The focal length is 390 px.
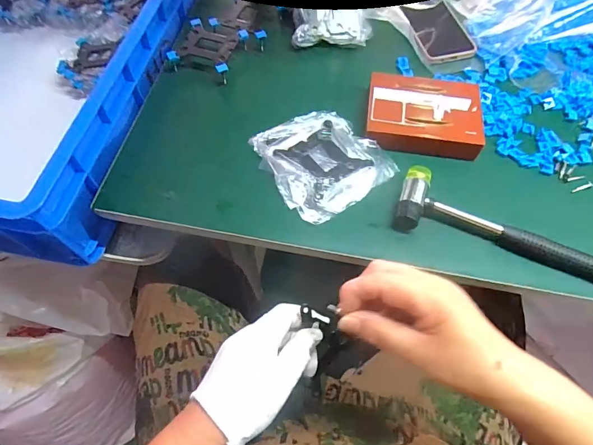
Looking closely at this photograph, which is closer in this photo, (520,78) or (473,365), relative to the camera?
(473,365)

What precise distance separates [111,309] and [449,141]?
66.1cm

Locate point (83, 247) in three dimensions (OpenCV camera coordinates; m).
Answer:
(-0.259, 0.030, 0.469)

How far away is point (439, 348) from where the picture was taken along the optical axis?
0.891 ft

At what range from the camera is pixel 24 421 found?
0.761 m

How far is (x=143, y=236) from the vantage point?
0.528 meters

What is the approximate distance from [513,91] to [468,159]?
0.155 m

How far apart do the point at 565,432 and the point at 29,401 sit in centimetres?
86.1

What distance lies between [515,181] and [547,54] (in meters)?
0.243

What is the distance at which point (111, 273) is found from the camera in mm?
751

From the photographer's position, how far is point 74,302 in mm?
728

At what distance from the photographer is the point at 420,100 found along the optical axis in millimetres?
481

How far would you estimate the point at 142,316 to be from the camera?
1.772ft

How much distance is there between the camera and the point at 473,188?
46.3 cm

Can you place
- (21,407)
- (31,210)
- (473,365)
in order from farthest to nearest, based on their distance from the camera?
(21,407), (31,210), (473,365)

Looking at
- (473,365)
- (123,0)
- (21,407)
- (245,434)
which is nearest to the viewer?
(473,365)

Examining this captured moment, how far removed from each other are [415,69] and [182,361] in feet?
1.654

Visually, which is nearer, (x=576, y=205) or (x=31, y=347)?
(x=576, y=205)

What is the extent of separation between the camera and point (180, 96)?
0.538 m

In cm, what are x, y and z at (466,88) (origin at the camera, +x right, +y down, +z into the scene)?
(21.7, -17.0, 49.1)

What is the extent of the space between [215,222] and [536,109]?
1.463ft

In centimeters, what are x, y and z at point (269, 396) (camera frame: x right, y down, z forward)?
(-2.3, 14.6, 32.3)

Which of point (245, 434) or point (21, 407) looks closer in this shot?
point (245, 434)
